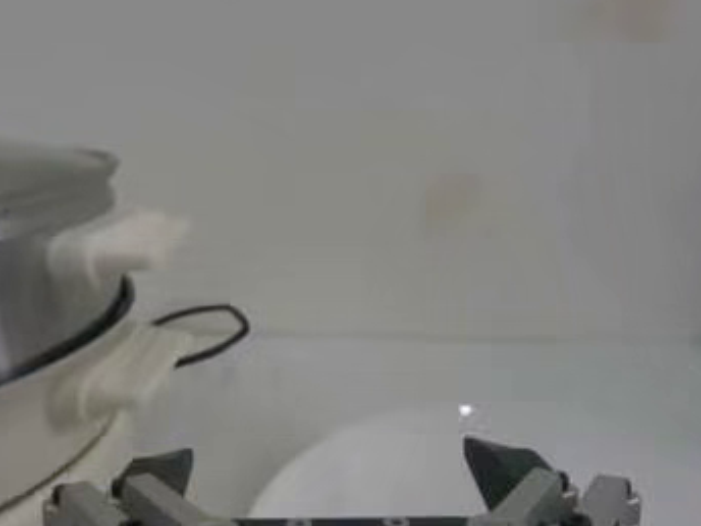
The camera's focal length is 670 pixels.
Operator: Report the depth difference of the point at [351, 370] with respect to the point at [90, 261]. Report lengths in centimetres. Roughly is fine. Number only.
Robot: 36
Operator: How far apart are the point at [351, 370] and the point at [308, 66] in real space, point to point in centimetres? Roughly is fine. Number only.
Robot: 28
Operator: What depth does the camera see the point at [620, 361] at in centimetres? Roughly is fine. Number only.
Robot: 65
